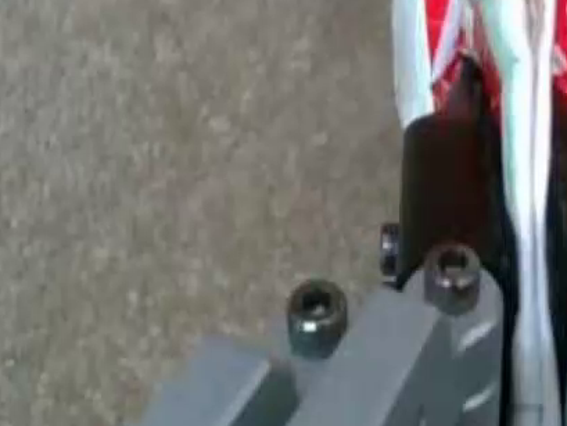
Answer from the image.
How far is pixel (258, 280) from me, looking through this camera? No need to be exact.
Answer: approx. 20 centimeters
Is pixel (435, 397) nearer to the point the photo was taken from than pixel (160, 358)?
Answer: yes
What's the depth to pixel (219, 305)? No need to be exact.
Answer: approx. 20 centimeters
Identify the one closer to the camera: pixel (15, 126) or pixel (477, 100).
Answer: pixel (477, 100)
